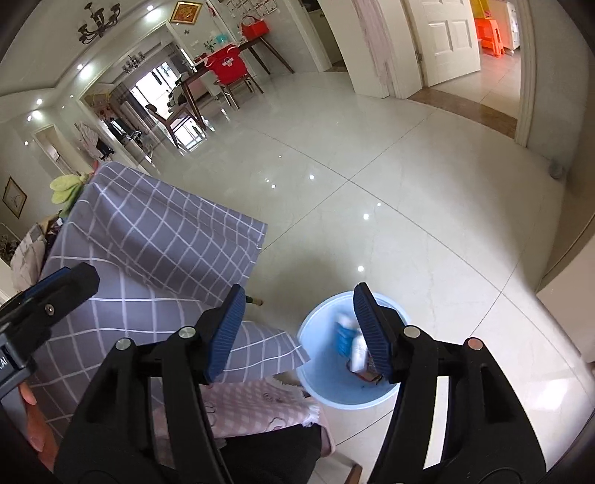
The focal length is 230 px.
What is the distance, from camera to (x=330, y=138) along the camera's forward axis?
128.0 centimetres

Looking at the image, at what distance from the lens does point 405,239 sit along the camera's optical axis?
72.9 centimetres

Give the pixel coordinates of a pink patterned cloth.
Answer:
(256,410)

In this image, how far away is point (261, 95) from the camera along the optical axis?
8.503ft

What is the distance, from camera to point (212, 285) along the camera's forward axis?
380 millimetres

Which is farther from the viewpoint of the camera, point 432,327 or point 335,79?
point 335,79

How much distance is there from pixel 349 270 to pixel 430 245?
0.962 feet

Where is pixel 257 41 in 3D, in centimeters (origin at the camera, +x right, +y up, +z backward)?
(-50.8, 240.9, -203.6)

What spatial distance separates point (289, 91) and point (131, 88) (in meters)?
3.641

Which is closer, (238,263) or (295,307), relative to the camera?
(238,263)

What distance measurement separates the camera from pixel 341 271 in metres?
0.761

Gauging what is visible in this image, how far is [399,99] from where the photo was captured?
4.028 feet

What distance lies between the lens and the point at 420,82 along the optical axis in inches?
43.50

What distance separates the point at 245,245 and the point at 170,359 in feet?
1.345

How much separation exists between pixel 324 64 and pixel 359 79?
1.131 metres

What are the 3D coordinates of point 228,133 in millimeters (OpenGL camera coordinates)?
(-705, 1048, -2087)

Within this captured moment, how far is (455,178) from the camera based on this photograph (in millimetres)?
773

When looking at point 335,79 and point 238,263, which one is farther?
point 335,79
